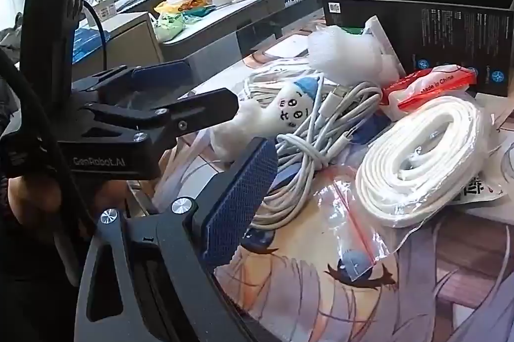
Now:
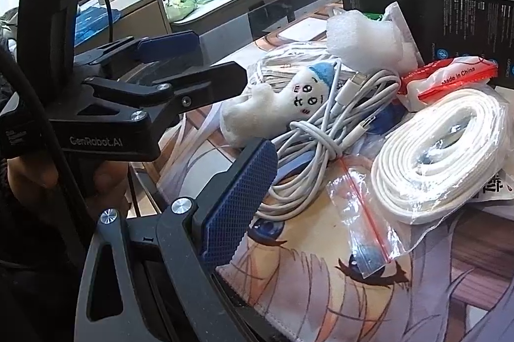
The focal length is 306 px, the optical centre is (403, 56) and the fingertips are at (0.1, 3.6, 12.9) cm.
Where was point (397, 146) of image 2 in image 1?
[379, 154]
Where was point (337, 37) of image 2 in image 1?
[318, 53]
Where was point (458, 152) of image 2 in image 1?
[436, 157]
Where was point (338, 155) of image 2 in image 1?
[324, 165]
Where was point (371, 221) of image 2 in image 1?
[356, 226]
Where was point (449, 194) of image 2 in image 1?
[429, 197]
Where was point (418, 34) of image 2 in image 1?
[398, 46]
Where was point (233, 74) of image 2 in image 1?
[225, 100]
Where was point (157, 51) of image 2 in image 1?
[151, 79]
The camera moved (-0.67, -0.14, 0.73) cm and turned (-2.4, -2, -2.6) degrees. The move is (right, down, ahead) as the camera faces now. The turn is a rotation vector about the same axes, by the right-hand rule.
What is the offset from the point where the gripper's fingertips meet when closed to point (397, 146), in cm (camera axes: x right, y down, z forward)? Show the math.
Match in image 1: (379, 154)
Lens distortion: too large to triangulate
Depth by eye: about 15.7 cm
Right of the camera: about -0.3 cm
Down from the camera: about 4.8 cm
From the fingertips = (right, down, depth) - fingertips = (-0.3, 4.8, 15.7) - (0.1, 3.6, 12.9) = (-0.4, 1.2, 2.8) cm
Is that point where the fingertips would close? no
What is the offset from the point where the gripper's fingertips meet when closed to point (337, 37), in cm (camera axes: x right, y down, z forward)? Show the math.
Match in image 1: (318, 53)
Lens distortion: small
Without the rotation = (318, 53) rotated by (2.4, 2, 2.6) degrees = (330, 37)
Disparity in x = 330 - 337 = -7 px, too small to triangulate
Depth by eye: about 17.3 cm
Right of the camera = (x - centre x) * depth / focal length = (337 - 403) * 17.3 / 306 = -3.7 cm
Down from the camera = (y - centre y) * depth / focal length = (37 - 56) * 17.3 / 306 = -1.1 cm
From the fingertips = (right, down, depth) - fingertips = (-3.7, -1.1, 17.3) - (0.1, 3.6, 12.9) = (-3.8, -4.7, 4.4) cm
Is that point where the fingertips would close? no
